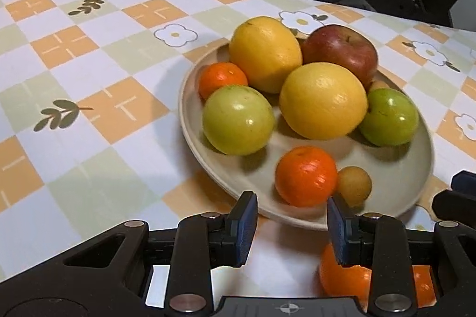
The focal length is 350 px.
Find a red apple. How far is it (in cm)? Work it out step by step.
Position in the image: (334, 43)
Edge pixels: (307, 38), (377, 65)
Size in the image = sqrt((377 - 307)^2 + (65 - 38)^2) = 75 px
Actual size ≈ 6.2 cm
Distance from the camera = focal length * actual size / size in the image = 350 * 6.2 / 75 = 28.9 cm
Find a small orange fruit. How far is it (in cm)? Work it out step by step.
Position in the image: (306, 176)
Edge pixels: (275, 176), (337, 176)
Size in the image = 337 - 275 = 62 px
Actual size ≈ 3.8 cm
Distance from the camera = focal length * actual size / size in the image = 350 * 3.8 / 62 = 21.5 cm
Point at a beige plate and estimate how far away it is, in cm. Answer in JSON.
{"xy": [399, 172], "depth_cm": 25.8}
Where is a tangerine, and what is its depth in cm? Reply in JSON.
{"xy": [339, 281], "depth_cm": 16.5}
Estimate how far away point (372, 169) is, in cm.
25.7
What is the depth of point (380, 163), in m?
0.264
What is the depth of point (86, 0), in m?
0.339
